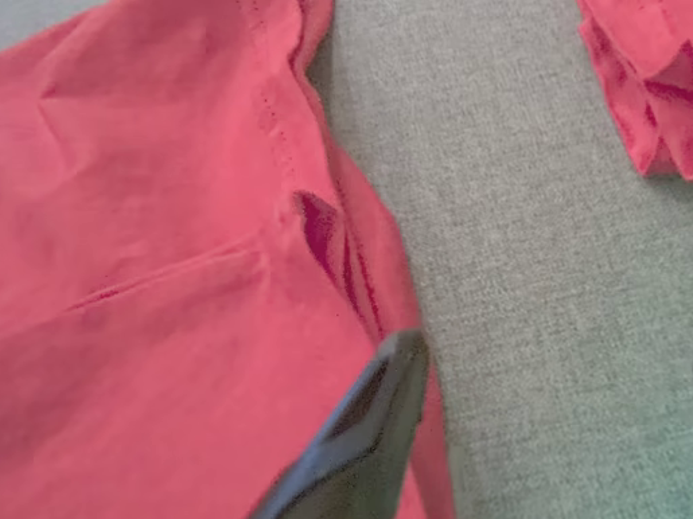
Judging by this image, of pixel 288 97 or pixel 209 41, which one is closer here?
pixel 288 97

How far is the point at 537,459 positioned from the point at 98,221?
12.4 centimetres

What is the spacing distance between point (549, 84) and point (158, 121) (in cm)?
10.8

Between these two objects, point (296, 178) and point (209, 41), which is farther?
point (209, 41)

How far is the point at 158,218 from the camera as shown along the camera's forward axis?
184mm

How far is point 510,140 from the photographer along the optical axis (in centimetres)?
17.1

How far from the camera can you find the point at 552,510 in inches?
4.51

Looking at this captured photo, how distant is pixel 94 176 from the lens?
194 millimetres

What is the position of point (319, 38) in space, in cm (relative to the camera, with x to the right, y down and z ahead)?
(-0.7, -6.9, 22.0)

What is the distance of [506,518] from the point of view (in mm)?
117

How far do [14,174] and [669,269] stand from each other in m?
0.18

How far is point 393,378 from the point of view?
3.75 inches

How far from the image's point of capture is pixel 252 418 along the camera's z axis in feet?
0.47

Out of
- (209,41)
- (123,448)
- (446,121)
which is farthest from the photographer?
(209,41)

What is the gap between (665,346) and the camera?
0.12 m

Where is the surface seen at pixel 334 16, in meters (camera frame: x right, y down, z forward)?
(-0.003, -0.081, 0.237)

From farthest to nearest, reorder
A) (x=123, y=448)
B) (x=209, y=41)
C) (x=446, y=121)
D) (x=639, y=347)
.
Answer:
1. (x=209, y=41)
2. (x=446, y=121)
3. (x=123, y=448)
4. (x=639, y=347)

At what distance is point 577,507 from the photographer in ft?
0.37

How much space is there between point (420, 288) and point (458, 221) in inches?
0.80

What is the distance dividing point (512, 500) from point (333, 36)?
16.4 centimetres

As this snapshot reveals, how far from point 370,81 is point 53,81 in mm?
87

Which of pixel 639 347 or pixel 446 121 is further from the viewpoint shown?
pixel 446 121

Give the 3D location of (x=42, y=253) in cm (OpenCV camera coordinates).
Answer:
(-7.3, -0.1, 19.4)
